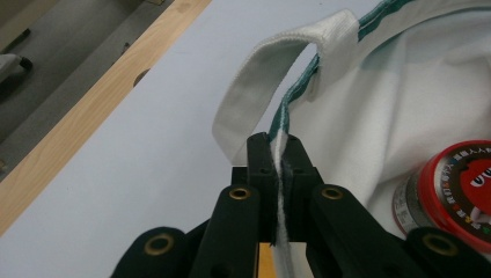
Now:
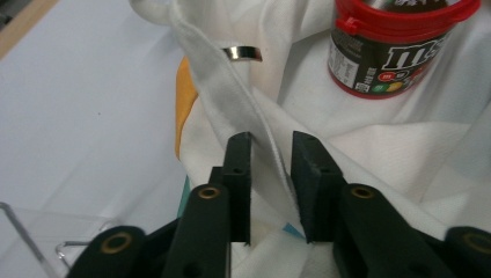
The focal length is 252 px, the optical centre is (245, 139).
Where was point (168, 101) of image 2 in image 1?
hidden
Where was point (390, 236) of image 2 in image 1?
on the gripper
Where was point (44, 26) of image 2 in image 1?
[105, 133]
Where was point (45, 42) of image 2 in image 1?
[107, 152]
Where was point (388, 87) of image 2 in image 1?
hidden
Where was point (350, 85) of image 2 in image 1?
hidden
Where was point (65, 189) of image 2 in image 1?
out of view
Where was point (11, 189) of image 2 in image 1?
out of view
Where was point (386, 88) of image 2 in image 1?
hidden
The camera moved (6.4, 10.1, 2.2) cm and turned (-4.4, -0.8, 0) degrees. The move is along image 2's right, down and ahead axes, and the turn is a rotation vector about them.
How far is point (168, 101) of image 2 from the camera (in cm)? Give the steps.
Same point in image 1: hidden, so can't triangulate
Depth ≈ 21.3 cm
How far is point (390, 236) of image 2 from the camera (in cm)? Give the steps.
Same point in image 1: it moves with the camera, so can't triangulate
Depth ≈ 5.4 cm
